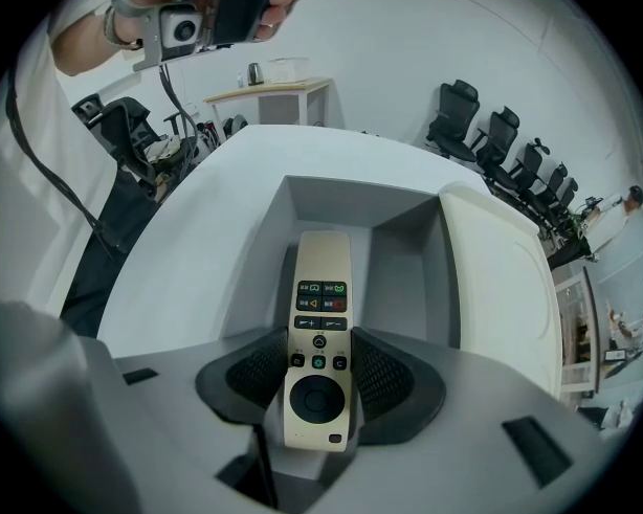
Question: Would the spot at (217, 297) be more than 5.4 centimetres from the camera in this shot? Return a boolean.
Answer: true

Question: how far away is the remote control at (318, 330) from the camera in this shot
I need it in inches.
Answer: approximately 3.9 inches

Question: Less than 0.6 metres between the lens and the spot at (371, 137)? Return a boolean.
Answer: true

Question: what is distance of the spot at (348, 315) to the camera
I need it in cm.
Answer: approximately 10.2 centimetres

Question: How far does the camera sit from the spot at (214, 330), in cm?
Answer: approximately 11.3 centimetres

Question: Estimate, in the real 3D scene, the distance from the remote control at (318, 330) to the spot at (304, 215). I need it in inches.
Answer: approximately 4.5 inches

